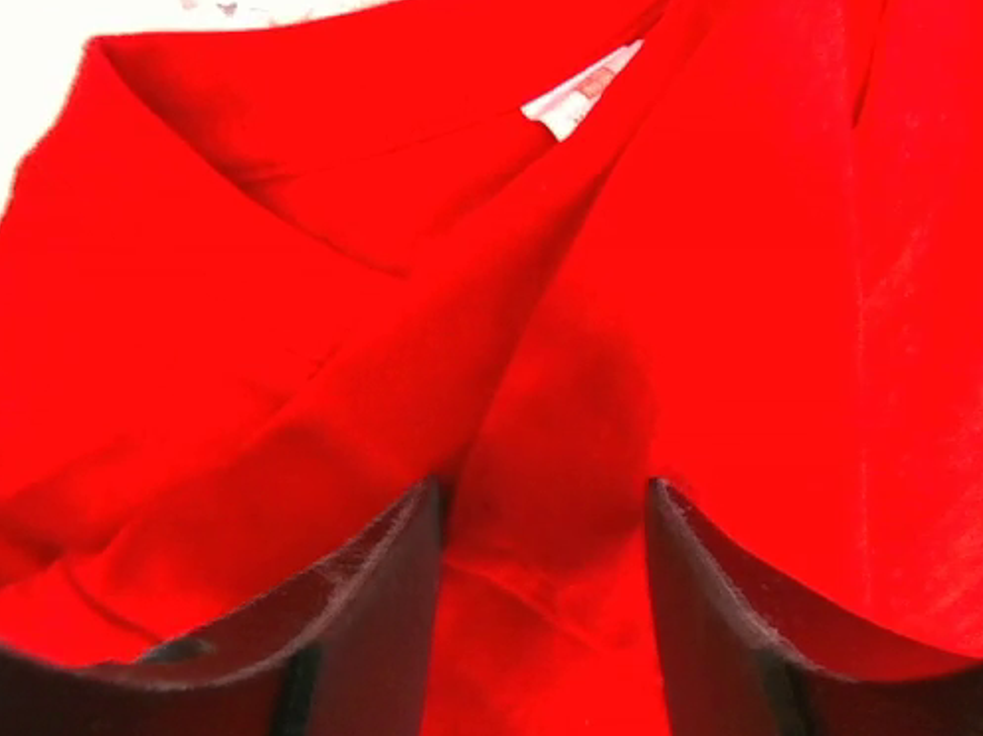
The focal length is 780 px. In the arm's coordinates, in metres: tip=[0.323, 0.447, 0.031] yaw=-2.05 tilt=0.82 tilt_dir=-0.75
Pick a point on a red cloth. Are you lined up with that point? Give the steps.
Red cloth: at (845, 272)
Where the gripper would land if lowered vertically: (537, 503)
Gap right in the image: about 0.068 m
Gap up in the image: about 0.047 m
Image right, in the arm's axes = (cos(yaw), sin(yaw)) = (cos(-2.05), sin(-2.05)) = (-0.461, -0.887)
Image up, in the arm's axes = (-sin(yaw), cos(yaw)) = (0.887, -0.461)
Move = gap right * image right + gap up * image up = 0.068 * (-0.461, -0.887) + 0.047 * (0.887, -0.461) = (0.010, -0.082) m
Goal = tip + move = (0.323, 0.447) + (0.010, -0.082) = (0.333, 0.365) m
Distance to move = sqrt(0.010^2 + (-0.082)^2) = 0.083 m
Lined up (within 0.02 m)? 0.083 >= 0.02, so no
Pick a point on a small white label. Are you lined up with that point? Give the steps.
Small white label: at (560, 109)
Where the gripper would land if lowered vertically: (537, 503)
Gap right in the image: about 0.006 m
Gap up in the image: about 0.077 m
Image right, in the arm's axes = (cos(yaw), sin(yaw)) = (cos(-2.05), sin(-2.05)) = (-0.461, -0.887)
Image up, in the arm's axes = (-sin(yaw), cos(yaw)) = (0.887, -0.461)
Move = gap right * image right + gap up * image up = 0.006 * (-0.461, -0.887) + 0.077 * (0.887, -0.461) = (0.066, -0.041) m
Goal = tip + move = (0.323, 0.447) + (0.066, -0.041) = (0.389, 0.406) m
Distance to move = sqrt(0.066^2 + (-0.041)^2) = 0.078 m
Lined up (within 0.02 m)? 0.078 >= 0.02, so no
